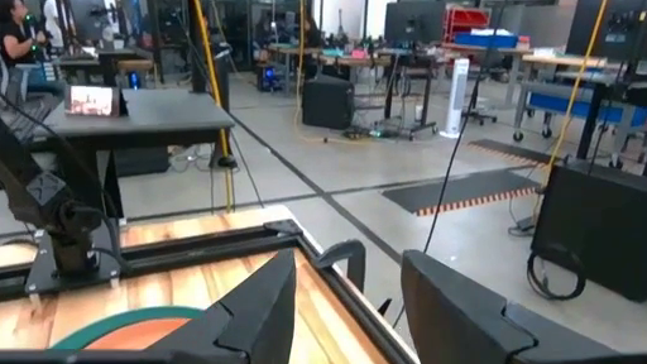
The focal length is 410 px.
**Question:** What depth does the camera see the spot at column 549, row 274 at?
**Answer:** Around 83 in.

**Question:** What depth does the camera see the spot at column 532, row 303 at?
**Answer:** Around 75 in.

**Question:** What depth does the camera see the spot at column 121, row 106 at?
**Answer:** Around 41 in.

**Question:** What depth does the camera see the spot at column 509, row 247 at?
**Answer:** Around 94 in.

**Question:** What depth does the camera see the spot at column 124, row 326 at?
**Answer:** Around 19 in.

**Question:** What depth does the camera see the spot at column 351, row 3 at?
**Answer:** Around 207 in.

